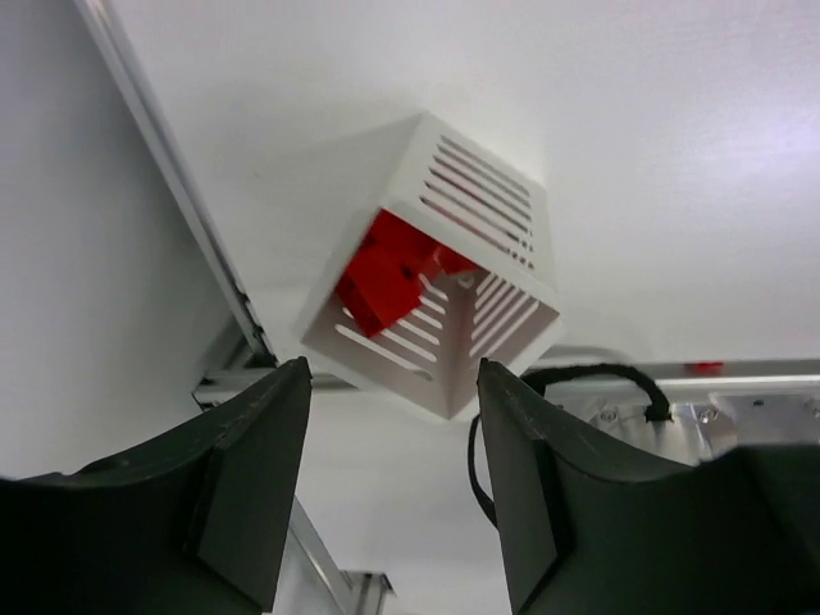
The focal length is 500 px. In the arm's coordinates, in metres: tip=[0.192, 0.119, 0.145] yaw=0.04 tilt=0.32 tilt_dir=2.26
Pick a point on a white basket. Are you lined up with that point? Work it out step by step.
White basket: at (437, 180)
Where the gripper would land: (432, 252)
Error right in the image ≈ 0.000 m
Error up in the image ≈ 0.029 m
Image right, in the arm's axes = (cos(yaw), sin(yaw)) = (cos(0.04), sin(0.04)) = (0.999, 0.040)
Image up, in the arm's axes = (-sin(yaw), cos(yaw)) = (-0.040, 0.999)
Move = error right × image right + error up × image up = 0.000 × (0.999, 0.040) + 0.029 × (-0.040, 0.999) = (-0.001, 0.029) m
Goal = tip + move = (0.192, 0.119) + (-0.001, 0.029) = (0.191, 0.148) m
Length of the move = √((-0.001)² + 0.029²) = 0.029 m
Lined up (within 0.02 m)? 0.029 ≥ 0.02, so no
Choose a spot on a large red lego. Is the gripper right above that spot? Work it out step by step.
Large red lego: at (379, 287)
Where the gripper would land: (432, 252)
Error right in the image ≈ -0.019 m
Error up in the image ≈ -0.010 m
Image right, in the arm's axes = (cos(yaw), sin(yaw)) = (cos(0.04), sin(0.04)) = (0.999, 0.040)
Image up, in the arm's axes = (-sin(yaw), cos(yaw)) = (-0.040, 0.999)
Move = error right × image right + error up × image up = -0.019 × (0.999, 0.040) + (-0.010) × (-0.040, 0.999) = (-0.019, -0.011) m
Goal = tip + move = (0.192, 0.119) + (-0.019, -0.011) = (0.173, 0.108) m
Length of the move = √((-0.019)² + (-0.011)²) = 0.022 m
Lined up (within 0.02 m)? 0.022 ≥ 0.02, so no
